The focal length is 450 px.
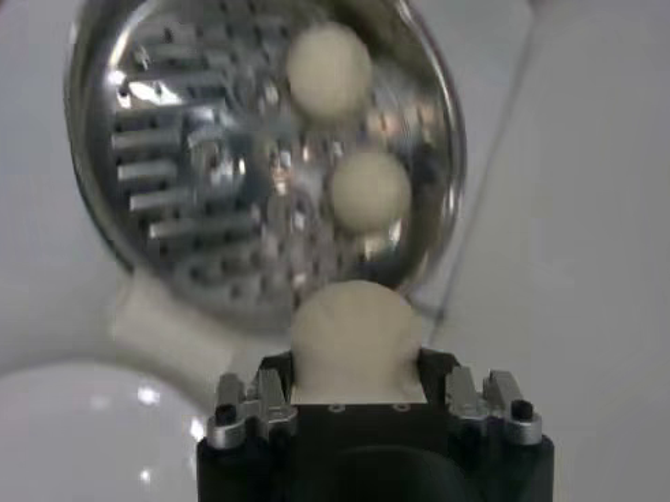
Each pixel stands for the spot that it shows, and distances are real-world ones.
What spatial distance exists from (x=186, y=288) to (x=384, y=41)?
27.4 centimetres

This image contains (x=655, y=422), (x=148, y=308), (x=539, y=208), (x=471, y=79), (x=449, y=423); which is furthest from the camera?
(x=471, y=79)

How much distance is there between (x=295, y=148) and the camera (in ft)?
1.301

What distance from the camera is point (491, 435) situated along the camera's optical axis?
0.485 ft

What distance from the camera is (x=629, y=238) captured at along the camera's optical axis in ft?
1.427

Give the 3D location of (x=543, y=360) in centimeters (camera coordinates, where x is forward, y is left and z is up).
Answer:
(44.4, -20.7, -10.9)

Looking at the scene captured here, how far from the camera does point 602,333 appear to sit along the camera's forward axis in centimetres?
41.2

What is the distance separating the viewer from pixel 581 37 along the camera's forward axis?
2.114ft

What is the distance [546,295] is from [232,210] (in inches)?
13.31

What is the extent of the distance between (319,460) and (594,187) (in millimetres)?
486

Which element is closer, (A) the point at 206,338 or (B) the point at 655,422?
(A) the point at 206,338

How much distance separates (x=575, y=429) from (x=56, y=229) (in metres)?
0.509

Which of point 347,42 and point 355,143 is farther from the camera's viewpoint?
point 355,143

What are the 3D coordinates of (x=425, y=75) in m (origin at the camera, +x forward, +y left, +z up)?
(0.398, -0.079, 0.154)

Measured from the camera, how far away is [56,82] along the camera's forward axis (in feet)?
1.457

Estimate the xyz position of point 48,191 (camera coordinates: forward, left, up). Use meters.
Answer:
(0.432, 0.273, 0.056)

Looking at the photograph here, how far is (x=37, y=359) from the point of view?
0.415 m

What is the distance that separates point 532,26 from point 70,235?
28.65 inches

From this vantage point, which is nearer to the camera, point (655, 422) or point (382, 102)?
point (655, 422)

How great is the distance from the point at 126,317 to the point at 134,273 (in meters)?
0.032

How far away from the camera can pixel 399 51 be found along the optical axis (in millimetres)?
403

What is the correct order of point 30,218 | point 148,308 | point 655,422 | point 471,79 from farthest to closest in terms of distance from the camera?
point 471,79 → point 30,218 → point 655,422 → point 148,308

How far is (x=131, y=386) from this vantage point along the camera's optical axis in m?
0.430
